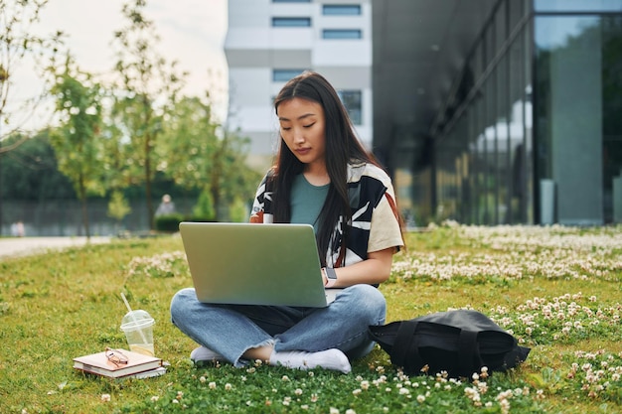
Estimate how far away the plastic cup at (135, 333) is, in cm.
424.6
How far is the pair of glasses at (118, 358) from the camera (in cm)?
383.4
